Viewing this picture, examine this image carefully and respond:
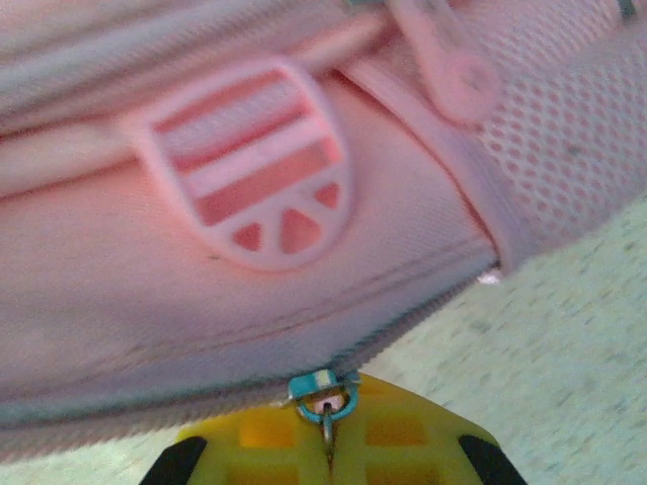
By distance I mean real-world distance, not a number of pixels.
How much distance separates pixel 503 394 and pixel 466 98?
0.125 metres

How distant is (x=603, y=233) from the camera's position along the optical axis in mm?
160

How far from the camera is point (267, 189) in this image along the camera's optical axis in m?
0.081

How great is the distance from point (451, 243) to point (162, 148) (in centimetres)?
6.1

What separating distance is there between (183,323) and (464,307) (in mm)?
115

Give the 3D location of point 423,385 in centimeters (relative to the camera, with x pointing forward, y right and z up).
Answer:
(15.5, 3.9, -5.6)

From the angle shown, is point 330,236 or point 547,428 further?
point 547,428

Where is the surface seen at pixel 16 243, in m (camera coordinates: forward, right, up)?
(0.080, -0.062, 0.000)

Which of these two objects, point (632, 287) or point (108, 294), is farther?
point (632, 287)

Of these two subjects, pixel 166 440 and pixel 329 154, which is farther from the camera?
pixel 166 440

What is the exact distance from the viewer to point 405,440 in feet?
0.233

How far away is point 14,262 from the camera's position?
7.9 centimetres

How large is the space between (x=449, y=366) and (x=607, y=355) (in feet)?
0.218

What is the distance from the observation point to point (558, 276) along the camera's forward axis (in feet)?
0.520

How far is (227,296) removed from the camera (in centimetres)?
8.0

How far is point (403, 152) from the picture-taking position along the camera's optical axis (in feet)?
0.284

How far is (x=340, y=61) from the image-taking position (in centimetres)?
8.5

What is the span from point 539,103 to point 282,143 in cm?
5.6

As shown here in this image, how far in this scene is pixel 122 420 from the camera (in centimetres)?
7.2

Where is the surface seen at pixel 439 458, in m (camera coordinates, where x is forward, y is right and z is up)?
(0.057, 0.017, -0.031)

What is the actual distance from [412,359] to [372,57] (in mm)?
113
